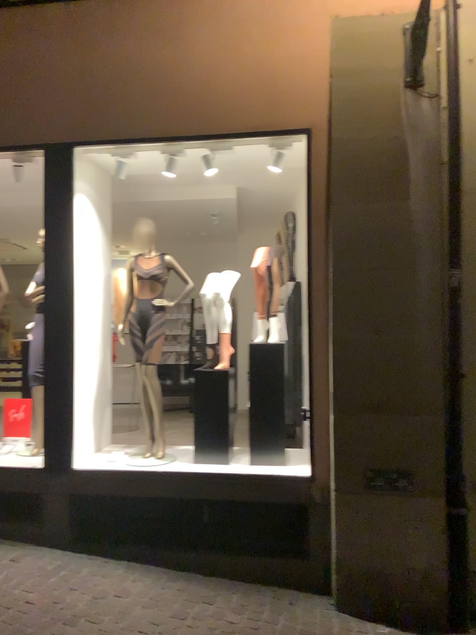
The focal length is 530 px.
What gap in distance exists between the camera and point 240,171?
454cm

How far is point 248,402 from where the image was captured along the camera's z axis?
3873mm

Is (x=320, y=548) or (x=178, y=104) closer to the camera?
(x=320, y=548)

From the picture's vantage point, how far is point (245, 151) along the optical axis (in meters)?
3.88

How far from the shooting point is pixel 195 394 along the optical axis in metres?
3.95

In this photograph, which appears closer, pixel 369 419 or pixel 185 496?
pixel 369 419

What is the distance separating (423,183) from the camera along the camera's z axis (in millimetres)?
3480

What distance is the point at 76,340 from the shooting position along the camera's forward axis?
4.02 meters

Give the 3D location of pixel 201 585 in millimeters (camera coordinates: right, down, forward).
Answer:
(-236, 1791, 3432)

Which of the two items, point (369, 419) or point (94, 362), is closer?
point (369, 419)

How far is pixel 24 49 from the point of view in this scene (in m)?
3.95

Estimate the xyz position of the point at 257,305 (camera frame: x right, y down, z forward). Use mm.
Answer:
(163, -43, 4113)

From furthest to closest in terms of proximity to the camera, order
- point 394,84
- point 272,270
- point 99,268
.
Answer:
point 99,268 → point 272,270 → point 394,84

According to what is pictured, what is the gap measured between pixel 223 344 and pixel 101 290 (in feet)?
4.00

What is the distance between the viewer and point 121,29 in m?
3.86

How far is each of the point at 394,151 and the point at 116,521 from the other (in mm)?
3222

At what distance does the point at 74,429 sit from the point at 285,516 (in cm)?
167

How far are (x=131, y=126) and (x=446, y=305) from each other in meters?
2.53

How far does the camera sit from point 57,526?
12.5 feet

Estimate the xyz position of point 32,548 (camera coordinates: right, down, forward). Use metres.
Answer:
(-1.44, 1.67, 3.71)

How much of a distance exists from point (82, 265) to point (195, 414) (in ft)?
4.78

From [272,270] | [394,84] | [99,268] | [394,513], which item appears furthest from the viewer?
[99,268]

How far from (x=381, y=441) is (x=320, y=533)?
764mm
